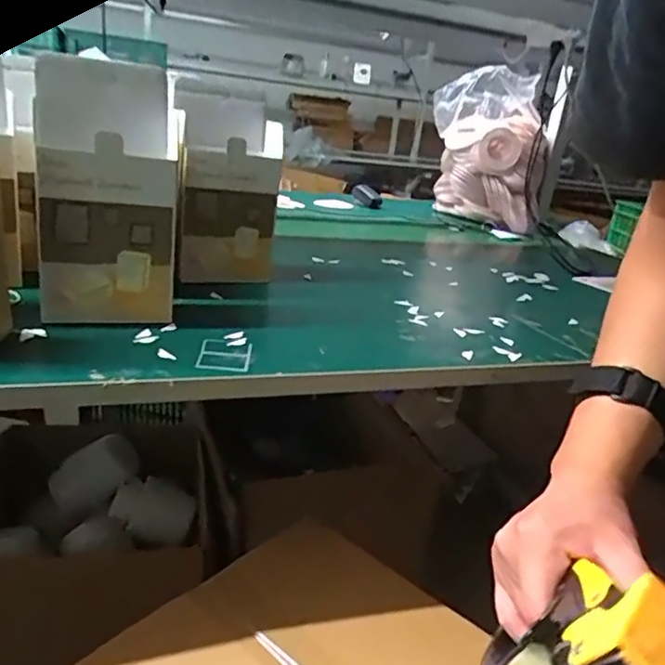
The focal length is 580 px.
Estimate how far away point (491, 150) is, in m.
1.418
